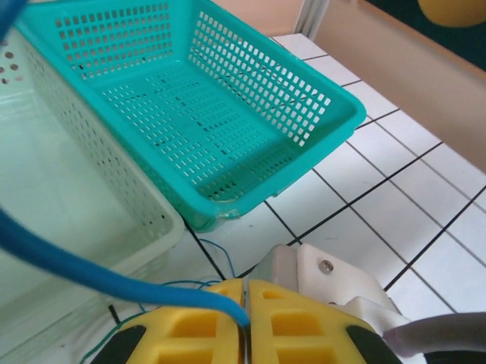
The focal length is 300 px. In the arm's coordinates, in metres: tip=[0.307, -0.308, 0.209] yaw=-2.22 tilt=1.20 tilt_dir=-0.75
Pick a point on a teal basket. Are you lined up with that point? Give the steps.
Teal basket: pixel (225, 117)
Where the gripper would land if it went straight down: below the picture
Gap right in the picture: about 0.017 m
Gap up in the picture: about 0.333 m
Picture right, in the arm's axes = (cos(yaw), sin(yaw)) = (cos(-2.22), sin(-2.22)) = (-0.605, -0.797)
Picture up, in the arm's axes = (-sin(yaw), cos(yaw)) = (0.797, -0.605)
Move = gap right * picture right + gap up * picture up = 0.017 * (-0.605, -0.797) + 0.333 * (0.797, -0.605) = (0.255, -0.215) m
New position = tip + move = (0.307, -0.308) + (0.255, -0.215) = (0.562, -0.523) m
Length of the move = sqrt(0.255^2 + (-0.215)^2) = 0.334 m
Lined up (within 0.02 m)? 0.334 >= 0.02, so no
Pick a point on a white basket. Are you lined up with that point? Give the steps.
White basket: pixel (96, 206)
Where the gripper would land if it went straight down: below the picture
Gap right in the picture: about -0.111 m
Gap up in the picture: about 0.153 m
Picture right, in the arm's axes = (cos(yaw), sin(yaw)) = (cos(-2.22), sin(-2.22)) = (-0.605, -0.797)
Picture up, in the arm's axes = (-sin(yaw), cos(yaw)) = (0.797, -0.605)
Move = gap right * picture right + gap up * picture up = -0.111 * (-0.605, -0.797) + 0.153 * (0.797, -0.605) = (0.189, -0.004) m
New position = tip + move = (0.307, -0.308) + (0.189, -0.004) = (0.496, -0.312) m
Length of the move = sqrt(0.189^2 + (-0.004)^2) = 0.189 m
Lined up (within 0.02 m)? 0.189 >= 0.02, so no
